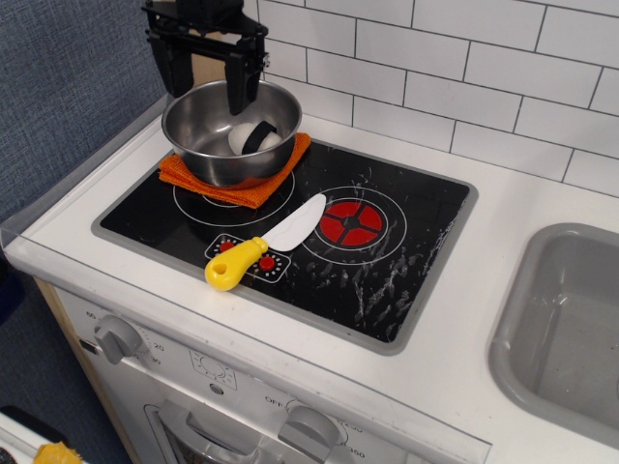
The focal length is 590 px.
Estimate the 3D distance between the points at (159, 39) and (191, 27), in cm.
3.4
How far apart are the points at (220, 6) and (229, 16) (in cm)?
1.2
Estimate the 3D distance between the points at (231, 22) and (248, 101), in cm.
6.2
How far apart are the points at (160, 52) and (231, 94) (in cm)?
6.4
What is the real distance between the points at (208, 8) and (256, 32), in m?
0.04
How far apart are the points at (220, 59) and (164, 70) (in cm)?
4.9
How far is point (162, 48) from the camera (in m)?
0.43
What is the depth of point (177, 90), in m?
0.46
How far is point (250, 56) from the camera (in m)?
0.41
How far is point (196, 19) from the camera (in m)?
0.41
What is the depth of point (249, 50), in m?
0.41
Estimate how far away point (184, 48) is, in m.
0.44
